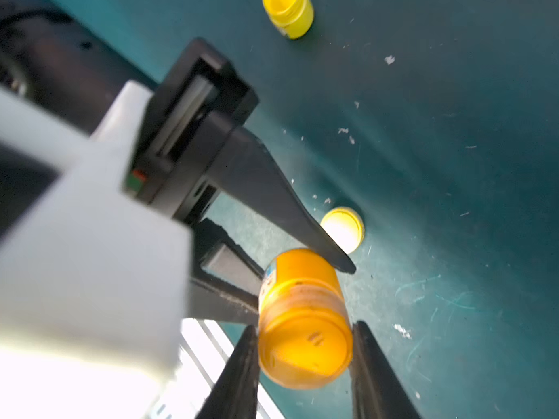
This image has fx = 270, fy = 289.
Need the camera-distance difference: the loose yellow lid at [344, 228] minus the orange paint jar at [299, 283]. Give it in inches. A rough figure will do. Number only.
4
Need the camera-distance difference: pixel [515, 414] minus pixel [186, 98]. Give it in inches. A rough figure will do. Number only.
3
Could you work out the distance between the loose yellow lid at [344, 228] and the orange paint jar at [299, 283]? Give it in inches. A rough figure will do. Number only.
5
Depth estimate for the open yellow jar at [287, 5], please. Give it in inches. A rough figure will do. Number only.
8
How far are the open yellow jar at [287, 5] and pixel [525, 221] from each other? Give it in inches. A rough figure will do. Number only.
9
Which has the lower depth value, pixel [345, 84] or pixel [525, 221]?
pixel [525, 221]
